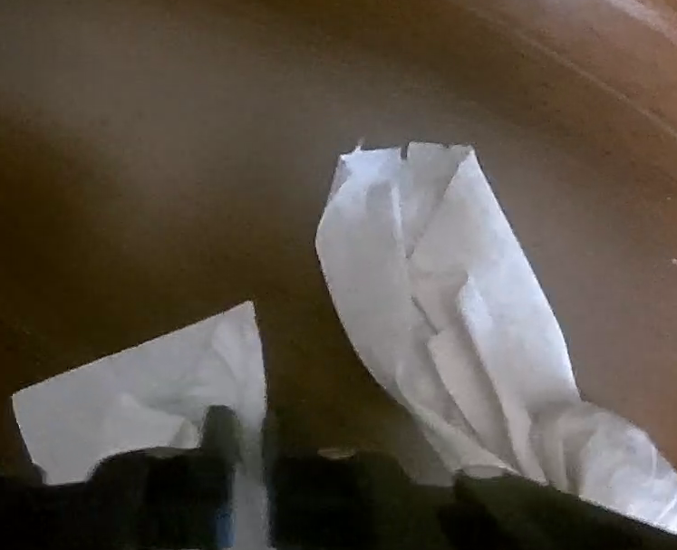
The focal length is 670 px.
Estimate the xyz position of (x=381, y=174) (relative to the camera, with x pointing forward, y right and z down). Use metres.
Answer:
(0.182, 0.012, -0.027)

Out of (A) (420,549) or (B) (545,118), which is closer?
(A) (420,549)

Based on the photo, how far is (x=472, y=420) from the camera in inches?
6.86

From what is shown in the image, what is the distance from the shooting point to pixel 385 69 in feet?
0.614

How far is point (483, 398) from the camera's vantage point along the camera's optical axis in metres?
0.174

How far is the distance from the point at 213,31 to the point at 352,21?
4.1 cm

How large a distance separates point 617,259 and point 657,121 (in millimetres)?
45

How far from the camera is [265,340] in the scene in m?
0.187

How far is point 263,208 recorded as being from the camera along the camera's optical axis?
187 millimetres

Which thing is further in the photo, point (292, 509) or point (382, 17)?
point (382, 17)

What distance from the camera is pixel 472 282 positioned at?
0.575 ft

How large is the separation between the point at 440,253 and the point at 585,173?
54 millimetres

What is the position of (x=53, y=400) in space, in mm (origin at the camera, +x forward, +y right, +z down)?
(181, -82, 37)

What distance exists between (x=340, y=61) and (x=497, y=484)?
0.134m

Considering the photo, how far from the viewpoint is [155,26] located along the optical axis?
185mm

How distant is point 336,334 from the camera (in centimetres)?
18.7

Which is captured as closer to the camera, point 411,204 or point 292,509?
point 292,509

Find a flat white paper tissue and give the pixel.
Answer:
(149, 401)
